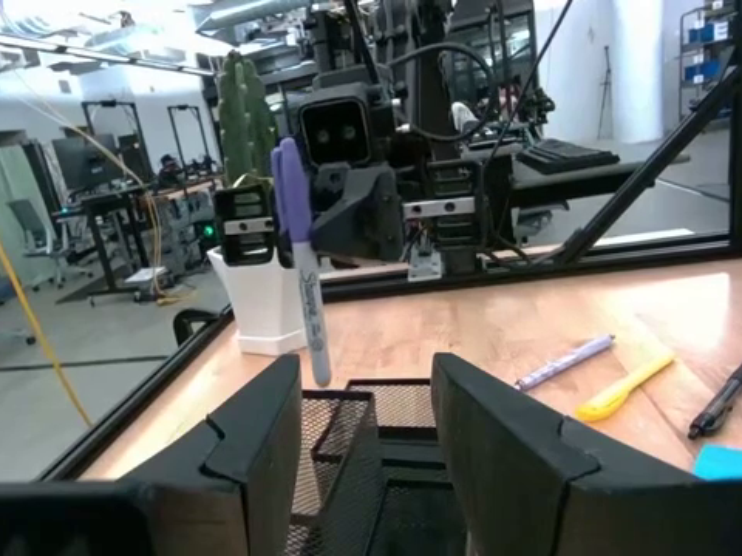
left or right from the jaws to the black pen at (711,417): Right
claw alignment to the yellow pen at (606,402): 227 mm to the right; 175 mm down
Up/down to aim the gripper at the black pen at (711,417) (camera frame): Down
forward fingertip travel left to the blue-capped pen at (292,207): 162 mm
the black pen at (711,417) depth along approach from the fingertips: 209 mm
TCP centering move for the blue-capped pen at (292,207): 23 mm to the left; 3 mm up
